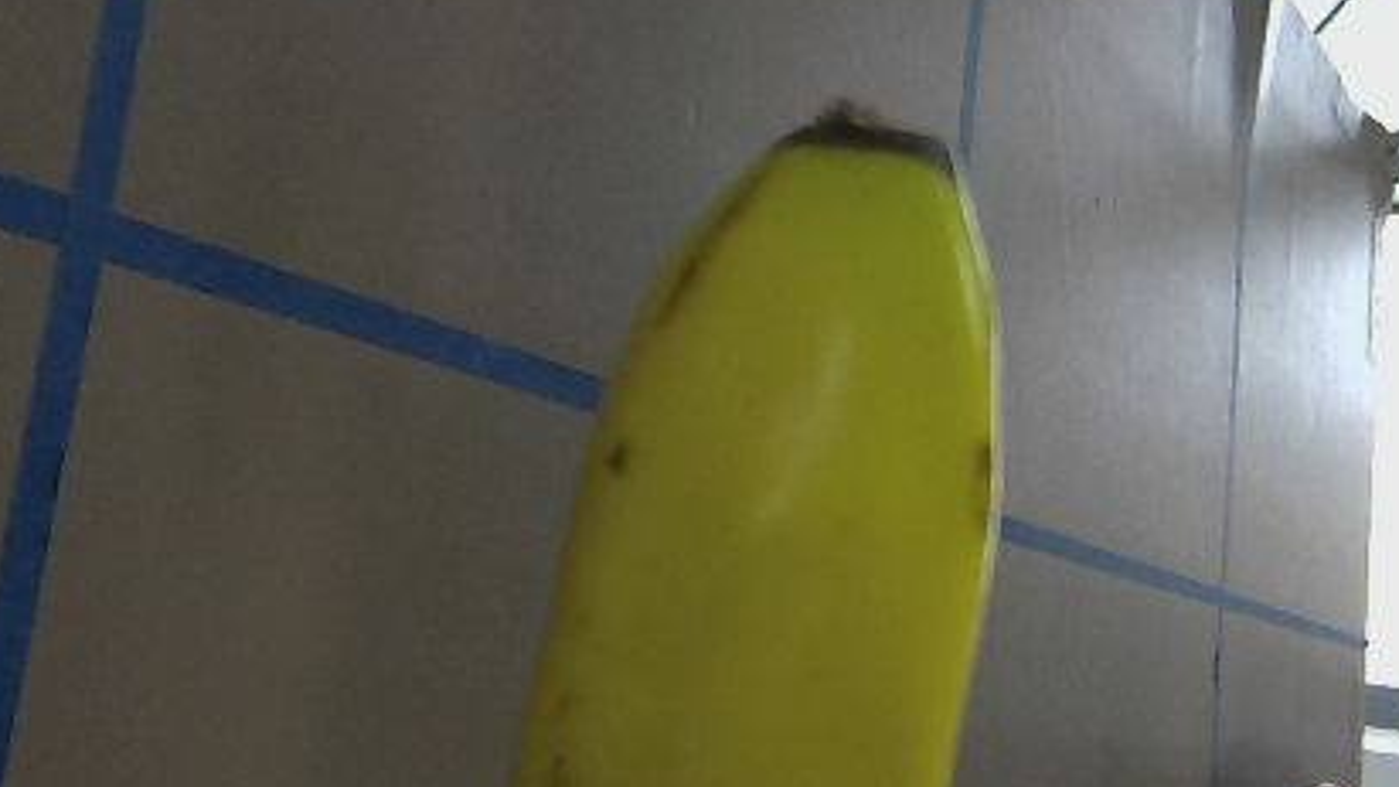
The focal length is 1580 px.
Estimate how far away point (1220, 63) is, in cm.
90.1
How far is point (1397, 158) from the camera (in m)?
1.253
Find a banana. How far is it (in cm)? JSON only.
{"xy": [781, 550], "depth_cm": 12.7}
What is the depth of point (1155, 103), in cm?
80.9
